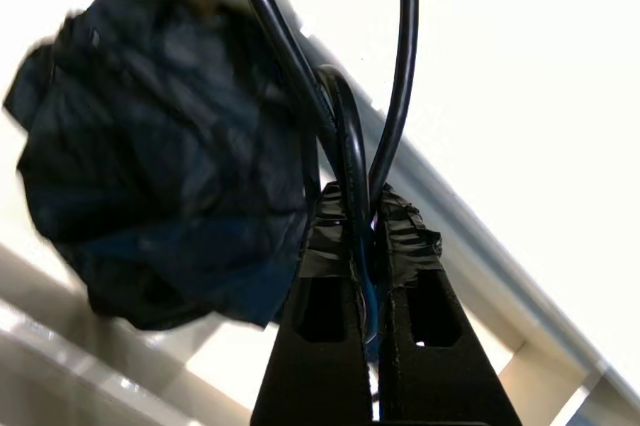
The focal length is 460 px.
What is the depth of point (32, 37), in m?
0.24
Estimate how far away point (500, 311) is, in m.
0.38
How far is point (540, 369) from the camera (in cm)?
37.2
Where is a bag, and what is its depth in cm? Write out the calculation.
Pixel: (160, 161)
Edges: (20, 157), (302, 153)
Size in pixels = sqrt((302 - 20)^2 + (157 - 153)^2) = 282 px
Real size: about 13.0 cm
Depth = focal length * real size / size in pixels = 460 * 13.0 / 282 = 21.2 cm
